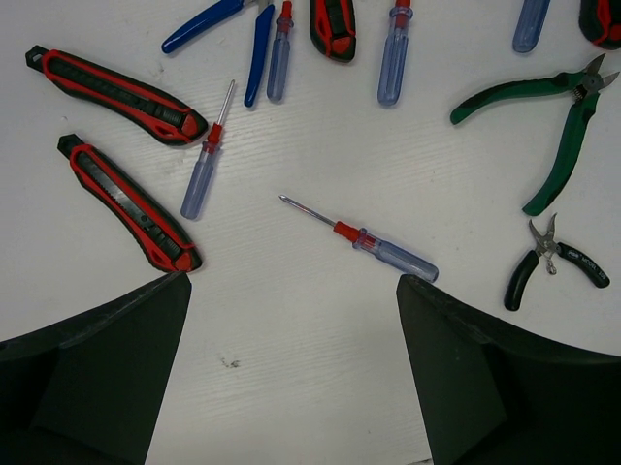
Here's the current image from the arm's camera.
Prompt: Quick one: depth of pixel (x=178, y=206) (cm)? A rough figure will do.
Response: 34 cm, roughly.

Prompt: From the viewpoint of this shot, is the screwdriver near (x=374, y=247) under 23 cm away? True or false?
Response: False

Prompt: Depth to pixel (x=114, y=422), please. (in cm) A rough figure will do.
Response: About 9 cm.

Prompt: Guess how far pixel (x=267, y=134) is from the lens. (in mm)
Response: The camera is 339 mm from pixel (x=267, y=134).

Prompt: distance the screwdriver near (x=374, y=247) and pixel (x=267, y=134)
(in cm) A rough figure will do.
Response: I get 14 cm.

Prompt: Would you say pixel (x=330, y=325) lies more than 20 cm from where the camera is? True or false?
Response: True

